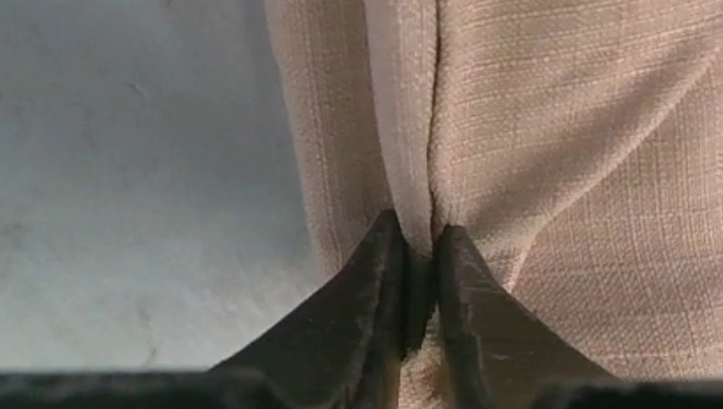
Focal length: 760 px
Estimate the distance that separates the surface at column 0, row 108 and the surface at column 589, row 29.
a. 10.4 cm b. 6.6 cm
a
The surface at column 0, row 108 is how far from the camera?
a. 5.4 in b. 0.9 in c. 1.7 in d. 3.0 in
a
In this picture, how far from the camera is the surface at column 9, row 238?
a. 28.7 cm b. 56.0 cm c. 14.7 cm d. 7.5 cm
c
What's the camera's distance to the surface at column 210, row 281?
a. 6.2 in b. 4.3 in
a
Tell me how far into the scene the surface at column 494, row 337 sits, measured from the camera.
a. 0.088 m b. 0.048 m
a
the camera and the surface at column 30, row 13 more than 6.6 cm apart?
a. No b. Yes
b
